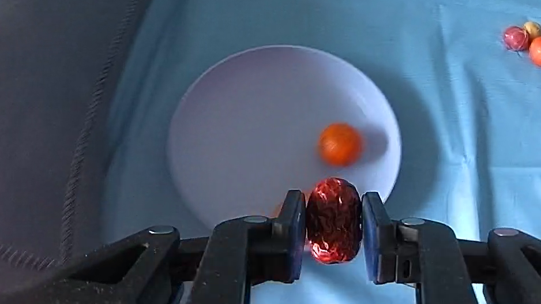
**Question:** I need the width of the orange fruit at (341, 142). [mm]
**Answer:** Just about 39 mm.

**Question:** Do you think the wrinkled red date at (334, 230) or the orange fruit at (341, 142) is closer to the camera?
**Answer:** The wrinkled red date is nearer the lens.

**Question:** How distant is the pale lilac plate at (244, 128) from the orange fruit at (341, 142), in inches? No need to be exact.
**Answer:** Estimated: 3 in.

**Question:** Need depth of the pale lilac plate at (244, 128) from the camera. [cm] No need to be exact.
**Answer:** The camera is 38 cm from the pale lilac plate at (244, 128).

